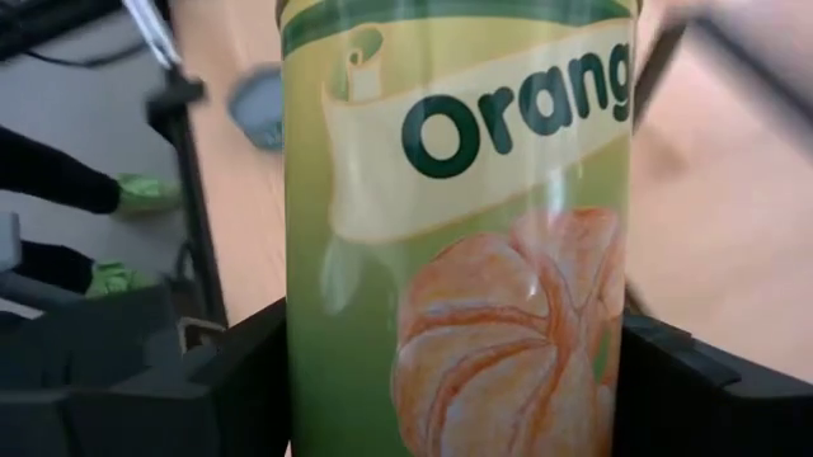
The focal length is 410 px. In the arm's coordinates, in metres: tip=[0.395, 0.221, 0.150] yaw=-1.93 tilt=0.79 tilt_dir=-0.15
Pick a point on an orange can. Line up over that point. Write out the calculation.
Orange can: at (459, 229)
Where the gripper would land: (443, 301)
Gap right in the image ~ 0.008 m
Gap up in the image ~ -0.002 m
Image right, in the arm's axes = (cos(yaw), sin(yaw)) = (cos(-1.93), sin(-1.93)) = (-0.352, -0.936)
Image up, in the arm's axes = (-sin(yaw), cos(yaw)) = (0.936, -0.352)
Move = gap right * image right + gap up * image up = 0.008 * (-0.352, -0.936) + (-0.002) * (0.936, -0.352) = (-0.005, -0.007) m
New position = tip + move = (0.395, 0.221) + (-0.005, -0.007) = (0.390, 0.214) m
Distance to move = sqrt((-0.005)**2 + (-0.007)**2) = 0.009 m
Lined up before the move (within 0.02 m)? 0.009 < 0.02, so yes
